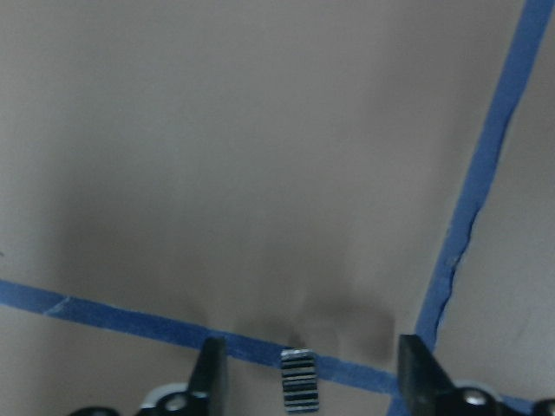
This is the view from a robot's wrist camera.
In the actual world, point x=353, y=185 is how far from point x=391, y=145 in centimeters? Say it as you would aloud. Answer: Two centimetres.
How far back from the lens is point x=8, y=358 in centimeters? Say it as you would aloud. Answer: Sixteen centimetres.
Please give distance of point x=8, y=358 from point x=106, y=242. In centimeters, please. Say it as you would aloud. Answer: Six centimetres.
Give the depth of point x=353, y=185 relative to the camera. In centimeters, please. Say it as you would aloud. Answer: Fifteen centimetres.
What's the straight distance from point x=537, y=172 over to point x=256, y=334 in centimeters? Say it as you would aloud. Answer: Twelve centimetres.
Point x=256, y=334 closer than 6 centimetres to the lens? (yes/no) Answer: No.
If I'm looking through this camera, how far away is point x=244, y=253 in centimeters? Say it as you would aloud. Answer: Fifteen centimetres.
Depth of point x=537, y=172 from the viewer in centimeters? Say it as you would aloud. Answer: Fourteen centimetres.
